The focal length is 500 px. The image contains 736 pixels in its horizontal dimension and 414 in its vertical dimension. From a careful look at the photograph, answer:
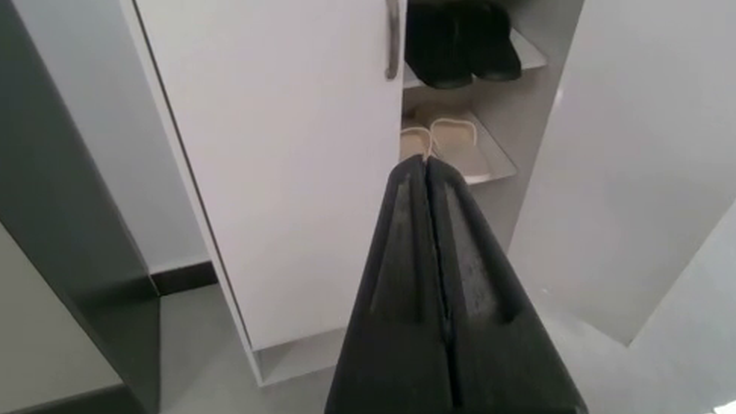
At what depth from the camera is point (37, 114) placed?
64.4 cm

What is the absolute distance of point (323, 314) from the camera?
32.62 inches

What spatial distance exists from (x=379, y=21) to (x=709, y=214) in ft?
1.502

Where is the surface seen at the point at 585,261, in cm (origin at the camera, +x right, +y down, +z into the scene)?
(33.8, 8.5, 77.2)

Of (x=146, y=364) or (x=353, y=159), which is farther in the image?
(x=146, y=364)

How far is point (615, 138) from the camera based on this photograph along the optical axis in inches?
24.57

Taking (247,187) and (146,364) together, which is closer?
(247,187)

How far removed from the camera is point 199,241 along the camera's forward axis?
1.017 meters

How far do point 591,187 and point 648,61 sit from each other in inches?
7.73

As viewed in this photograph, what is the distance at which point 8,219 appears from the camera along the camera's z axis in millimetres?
531

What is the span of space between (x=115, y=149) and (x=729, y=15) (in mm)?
844

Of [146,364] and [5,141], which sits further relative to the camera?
[146,364]

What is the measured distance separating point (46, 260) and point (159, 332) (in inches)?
18.20

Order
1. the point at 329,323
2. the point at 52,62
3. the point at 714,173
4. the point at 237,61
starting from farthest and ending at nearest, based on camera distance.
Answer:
the point at 329,323
the point at 52,62
the point at 714,173
the point at 237,61

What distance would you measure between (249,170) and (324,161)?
0.087 m

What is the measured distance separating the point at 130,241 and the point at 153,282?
0.444ft

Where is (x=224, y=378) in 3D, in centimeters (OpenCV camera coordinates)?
(-27.1, 32.3, 96.0)

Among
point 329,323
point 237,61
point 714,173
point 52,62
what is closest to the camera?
point 237,61

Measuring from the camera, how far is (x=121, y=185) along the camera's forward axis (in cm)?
87.3

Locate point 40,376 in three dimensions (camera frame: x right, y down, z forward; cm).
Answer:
(-46.3, 23.9, 72.3)

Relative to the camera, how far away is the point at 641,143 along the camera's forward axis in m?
0.606

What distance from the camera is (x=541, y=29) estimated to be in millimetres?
668

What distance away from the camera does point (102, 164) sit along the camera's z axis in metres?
0.833
